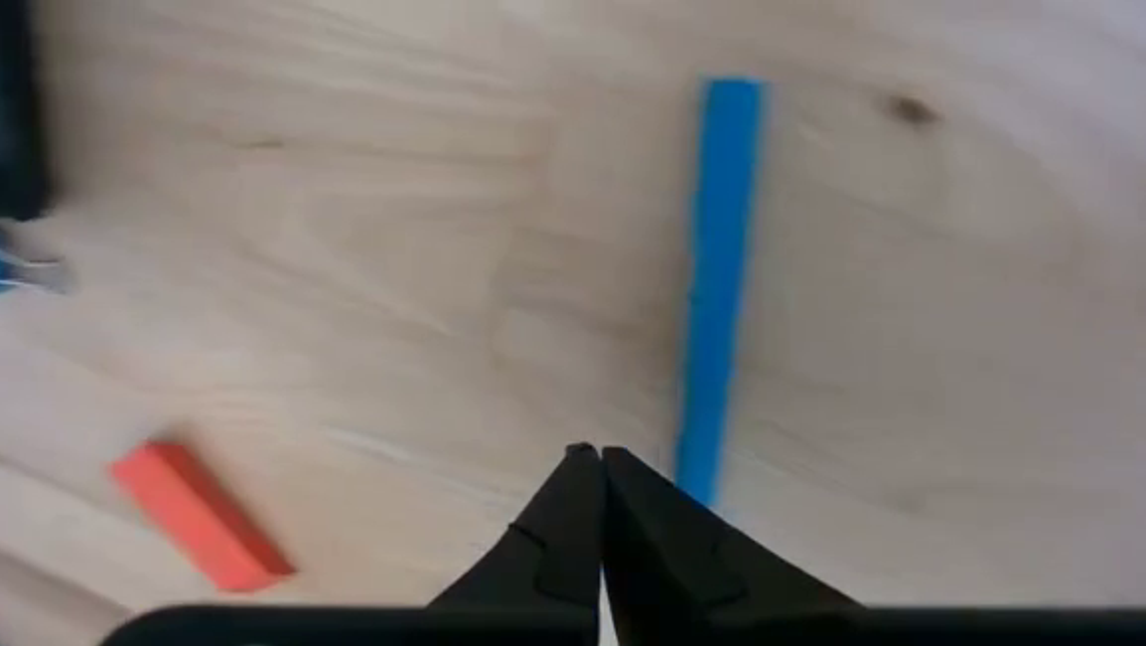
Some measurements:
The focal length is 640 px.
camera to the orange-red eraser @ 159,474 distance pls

15.6 centimetres

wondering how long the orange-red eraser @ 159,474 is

4.6 centimetres

